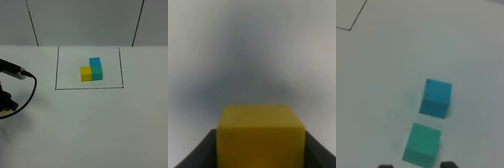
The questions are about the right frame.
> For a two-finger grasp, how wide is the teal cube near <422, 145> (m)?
0.042
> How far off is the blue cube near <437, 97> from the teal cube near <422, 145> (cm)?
8.4
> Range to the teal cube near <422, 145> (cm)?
35.8
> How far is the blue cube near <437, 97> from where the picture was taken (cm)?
40.7
